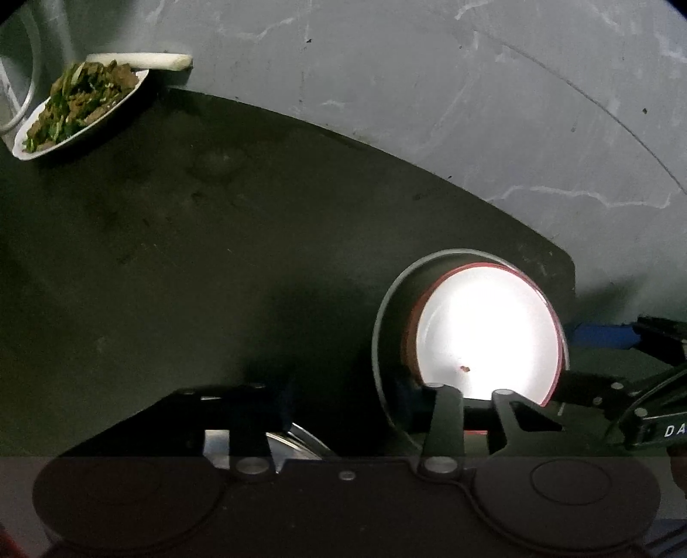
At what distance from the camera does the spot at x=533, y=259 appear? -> 26 centimeters.
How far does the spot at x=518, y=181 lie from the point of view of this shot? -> 25 centimeters.
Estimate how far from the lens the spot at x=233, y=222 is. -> 22 centimeters.
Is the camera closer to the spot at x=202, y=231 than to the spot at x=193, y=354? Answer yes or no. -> No.
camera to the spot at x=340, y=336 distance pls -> 20 centimeters.
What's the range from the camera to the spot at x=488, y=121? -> 21 centimeters.
